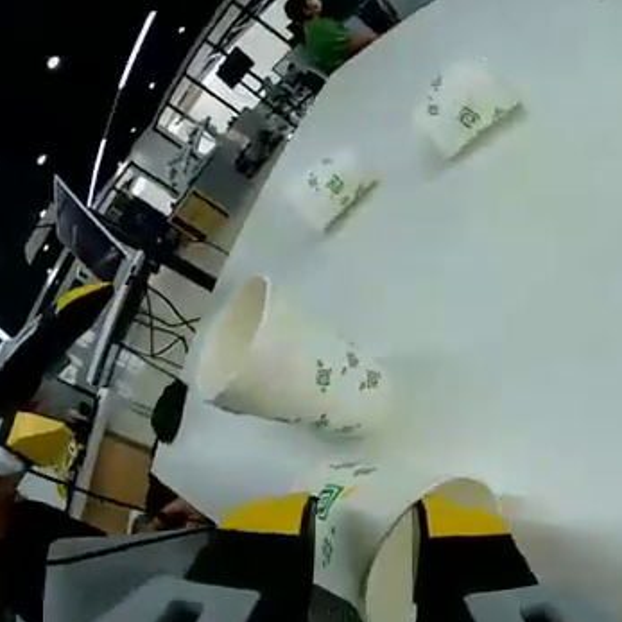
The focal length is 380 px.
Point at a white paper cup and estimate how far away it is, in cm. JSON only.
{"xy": [336, 181], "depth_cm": 35.9}
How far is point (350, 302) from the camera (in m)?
0.307
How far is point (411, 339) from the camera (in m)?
0.236
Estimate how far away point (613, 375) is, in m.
0.134
